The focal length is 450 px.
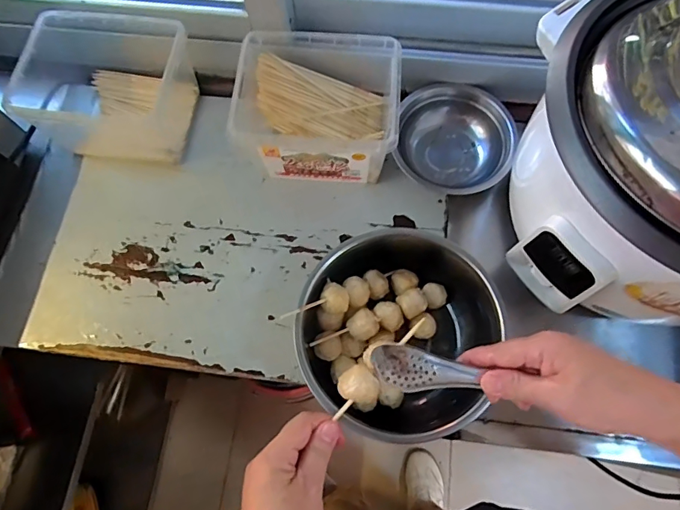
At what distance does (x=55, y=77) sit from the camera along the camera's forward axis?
0.686 m

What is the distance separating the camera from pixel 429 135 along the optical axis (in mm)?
651

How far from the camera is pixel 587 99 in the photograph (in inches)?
14.87

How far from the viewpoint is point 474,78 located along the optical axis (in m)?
0.622

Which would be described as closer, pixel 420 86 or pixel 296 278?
pixel 296 278

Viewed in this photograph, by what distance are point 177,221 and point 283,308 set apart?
19.3 cm

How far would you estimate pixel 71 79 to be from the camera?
0.701 m

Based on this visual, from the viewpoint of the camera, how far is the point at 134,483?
1215 millimetres

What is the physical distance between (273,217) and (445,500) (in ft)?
3.150

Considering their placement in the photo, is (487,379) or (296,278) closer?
(487,379)

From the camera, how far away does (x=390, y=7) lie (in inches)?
23.47

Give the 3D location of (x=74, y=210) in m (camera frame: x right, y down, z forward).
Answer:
(-0.371, -0.063, 0.636)

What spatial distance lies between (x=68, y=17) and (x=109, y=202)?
0.244 metres

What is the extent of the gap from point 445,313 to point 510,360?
0.634ft

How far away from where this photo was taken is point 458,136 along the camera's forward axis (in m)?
0.650

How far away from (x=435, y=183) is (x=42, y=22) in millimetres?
562

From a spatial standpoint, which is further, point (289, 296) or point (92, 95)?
point (92, 95)

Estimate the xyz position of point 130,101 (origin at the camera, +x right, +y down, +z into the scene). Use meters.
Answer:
(-0.314, -0.230, 0.680)

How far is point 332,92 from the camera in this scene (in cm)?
61.5

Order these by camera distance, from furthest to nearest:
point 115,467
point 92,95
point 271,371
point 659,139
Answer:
point 115,467 → point 92,95 → point 271,371 → point 659,139

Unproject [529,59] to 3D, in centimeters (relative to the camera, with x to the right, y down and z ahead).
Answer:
(24.2, -25.0, 58.1)

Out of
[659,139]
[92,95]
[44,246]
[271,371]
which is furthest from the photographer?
[92,95]

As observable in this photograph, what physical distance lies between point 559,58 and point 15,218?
70.0 centimetres
